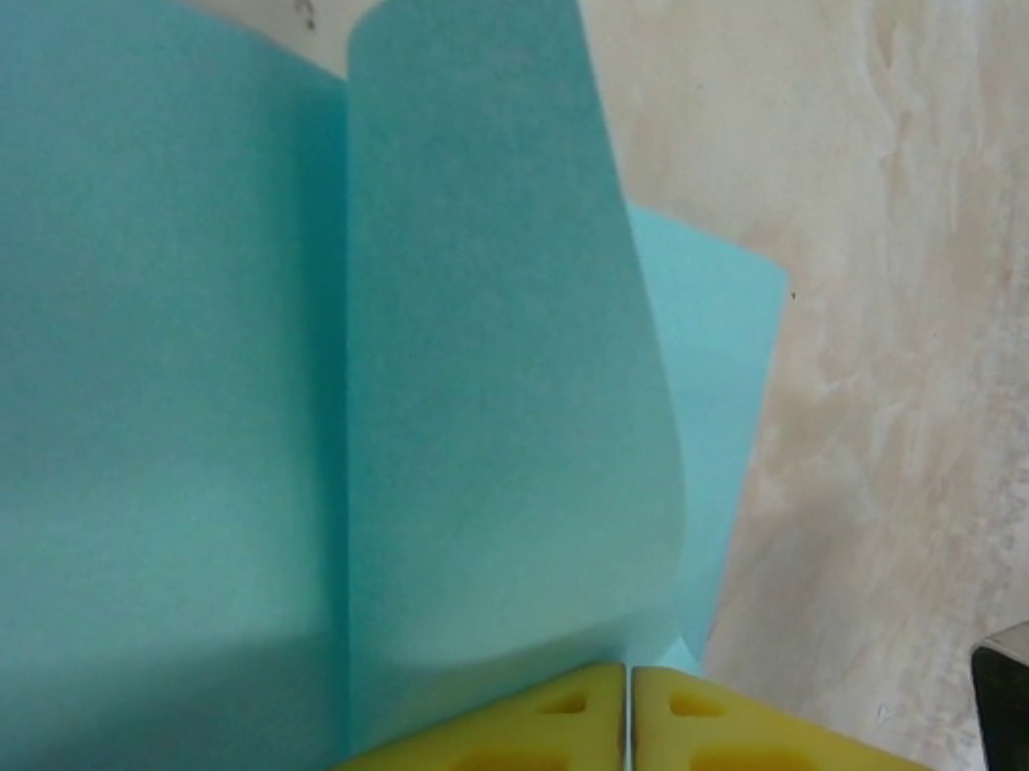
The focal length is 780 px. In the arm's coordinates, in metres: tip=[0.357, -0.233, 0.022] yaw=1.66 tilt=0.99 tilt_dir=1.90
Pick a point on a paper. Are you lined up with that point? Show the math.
Paper: pixel (476, 333)
Spot straight below the gripper: (574, 680)
Error right in the picture ~ -0.024 m
Error up in the picture ~ 0.048 m
Picture right, in the arm's axes = (cos(yaw), sin(yaw)) = (cos(1.66), sin(1.66)) = (-0.089, 0.996)
Picture up, in the arm's axes = (-sin(yaw), cos(yaw)) = (-0.996, -0.089)
Move = error right * picture right + error up * picture up = -0.024 * (-0.089, 0.996) + 0.048 * (-0.996, -0.089) = (-0.046, -0.028) m
New position = tip + move = (0.357, -0.233) + (-0.046, -0.028) = (0.311, -0.261) m
Length of the move = sqrt((-0.046)**2 + (-0.028)**2) = 0.054 m
Lined up (within 0.02 m)? 0.054 >= 0.02, so no
